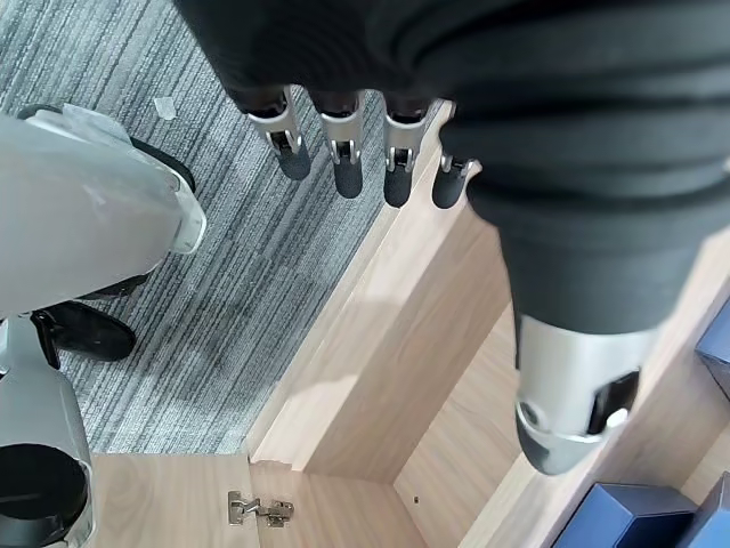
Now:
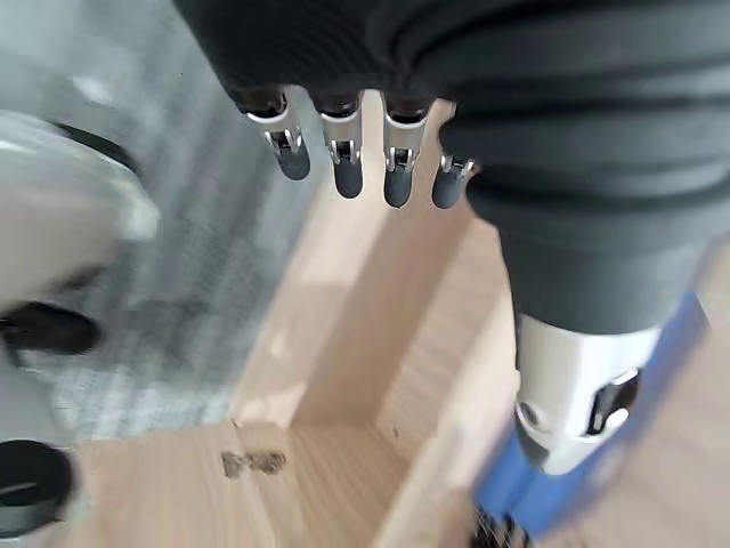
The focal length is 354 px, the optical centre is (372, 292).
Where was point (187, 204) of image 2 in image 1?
[240, 227]
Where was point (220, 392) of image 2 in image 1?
[240, 422]
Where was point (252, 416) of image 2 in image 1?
[267, 453]
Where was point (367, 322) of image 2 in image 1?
[402, 370]
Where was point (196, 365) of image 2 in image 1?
[221, 389]
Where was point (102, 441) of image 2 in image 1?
[116, 454]
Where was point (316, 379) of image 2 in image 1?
[339, 423]
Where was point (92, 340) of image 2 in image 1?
[126, 349]
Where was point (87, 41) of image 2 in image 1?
[174, 68]
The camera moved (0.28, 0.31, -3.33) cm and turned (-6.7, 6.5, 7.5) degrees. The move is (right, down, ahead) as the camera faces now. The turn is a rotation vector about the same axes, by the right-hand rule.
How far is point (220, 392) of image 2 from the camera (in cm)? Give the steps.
Match in image 1: (240, 422)
Lens distortion: small
With the camera's turn undone = (240, 422) rotated by (6.7, -6.5, -7.5) degrees = (214, 400)
Parallax in y = 400 − 392 = 8 px, too small to triangulate
Depth ≈ 64.3 cm
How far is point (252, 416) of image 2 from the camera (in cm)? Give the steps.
Match in image 1: (267, 453)
Lens distortion: small
With the camera's turn undone = (267, 453) rotated by (6.7, -6.5, -7.5) degrees = (247, 425)
Parallax in y = 425 − 416 = 9 px, too small to triangulate
Depth ≈ 63.2 cm
